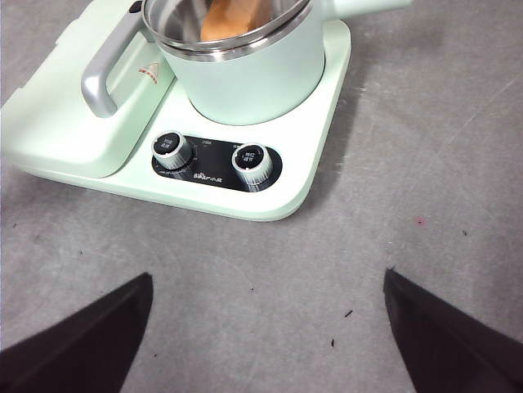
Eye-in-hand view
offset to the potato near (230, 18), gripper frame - left by 1 inch, then up by 4 inches, then forward by 10 inches
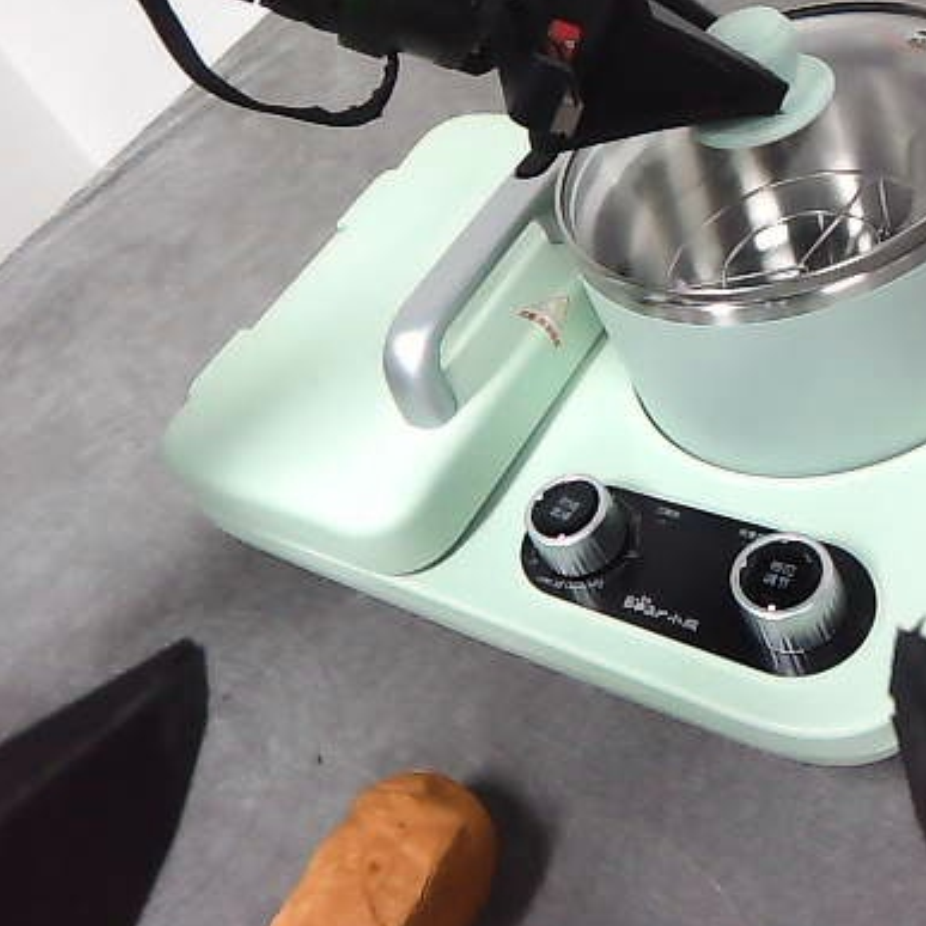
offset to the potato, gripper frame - left by 2 inches, then down by 8 inches, then forward by 7 inches
